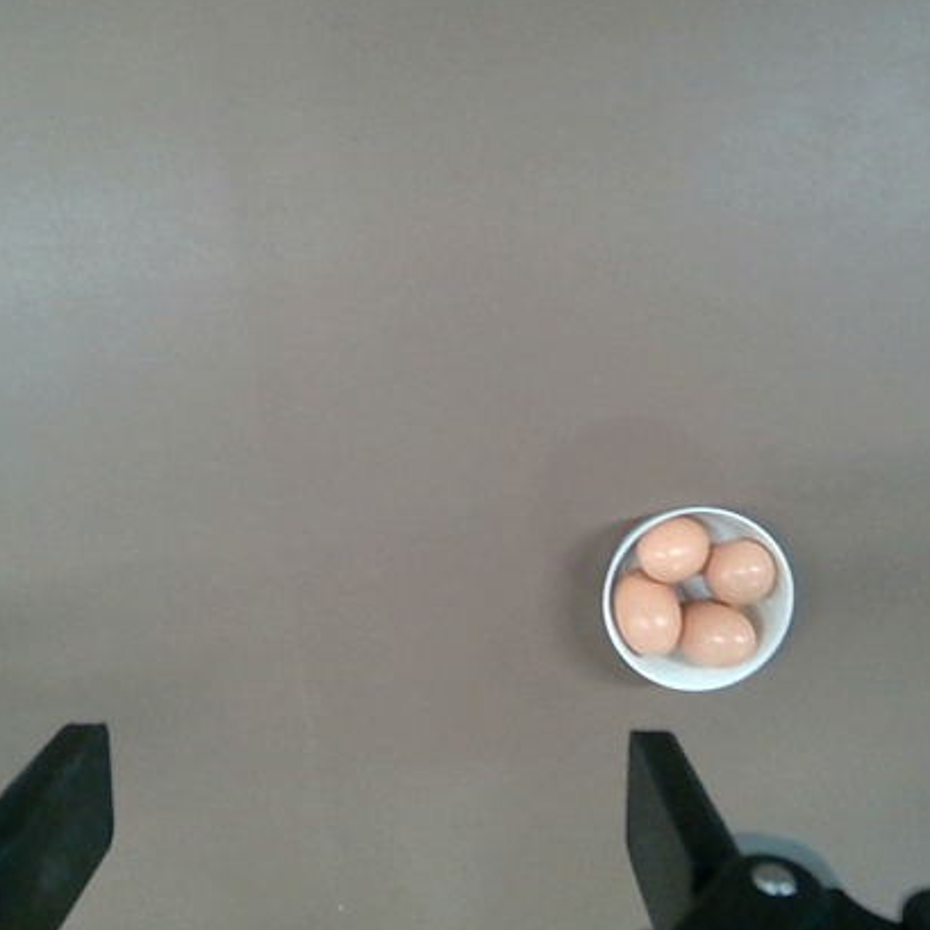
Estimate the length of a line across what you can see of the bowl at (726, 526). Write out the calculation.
Real size ≈ 11.5 cm
Edges: (698, 508), (698, 690)
Size in the image = 690 - 508 = 182 px
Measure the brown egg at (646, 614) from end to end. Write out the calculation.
Real size ≈ 4.9 cm
Edges: (646, 576), (646, 656)
Size in the image = 656 - 576 = 80 px
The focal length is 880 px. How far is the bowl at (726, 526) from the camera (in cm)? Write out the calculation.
Distance = focal length * real size / size in the image = 880 * 11.5 / 182 = 55.6 cm
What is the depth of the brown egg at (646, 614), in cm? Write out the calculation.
Distance = focal length * real size / size in the image = 880 * 4.9 / 80 = 53.9 cm
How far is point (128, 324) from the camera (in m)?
0.576
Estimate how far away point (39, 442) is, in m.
0.587
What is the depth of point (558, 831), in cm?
61.6
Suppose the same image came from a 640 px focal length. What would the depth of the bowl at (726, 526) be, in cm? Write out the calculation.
Distance = focal length * real size / size in the image = 640 * 11.5 / 182 = 40.4 cm
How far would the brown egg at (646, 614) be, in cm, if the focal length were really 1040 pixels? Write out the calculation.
Distance = focal length * real size / size in the image = 1040 * 4.9 / 80 = 63.7 cm
